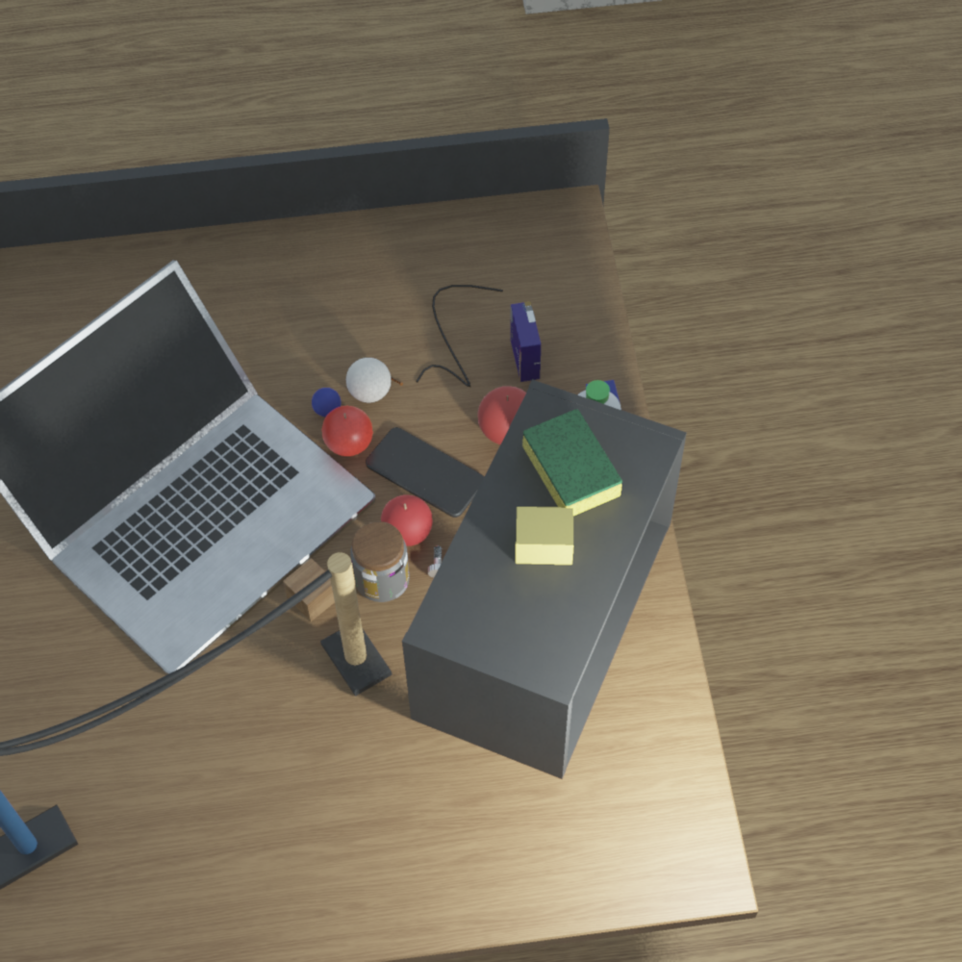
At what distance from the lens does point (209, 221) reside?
7.919 feet

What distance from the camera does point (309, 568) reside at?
2071mm

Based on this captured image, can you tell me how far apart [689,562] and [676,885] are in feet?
3.346

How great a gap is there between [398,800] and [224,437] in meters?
0.565

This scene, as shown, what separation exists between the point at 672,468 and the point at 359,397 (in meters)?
0.460

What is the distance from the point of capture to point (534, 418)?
77.84 inches

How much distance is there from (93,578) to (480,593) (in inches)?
21.79

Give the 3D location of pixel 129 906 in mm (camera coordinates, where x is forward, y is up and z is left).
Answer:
(1897, -490, 404)

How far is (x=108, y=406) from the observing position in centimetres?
212.5

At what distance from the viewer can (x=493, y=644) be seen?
1823 mm

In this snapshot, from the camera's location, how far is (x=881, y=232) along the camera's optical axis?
3237 mm

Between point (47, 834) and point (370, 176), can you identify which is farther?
point (370, 176)

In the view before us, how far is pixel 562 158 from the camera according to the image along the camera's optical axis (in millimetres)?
2396

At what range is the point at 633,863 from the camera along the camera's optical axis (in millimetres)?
1917

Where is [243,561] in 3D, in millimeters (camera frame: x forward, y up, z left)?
(2116, -103, 304)

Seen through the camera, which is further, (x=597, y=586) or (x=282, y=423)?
(x=282, y=423)

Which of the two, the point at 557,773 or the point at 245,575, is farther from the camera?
the point at 245,575
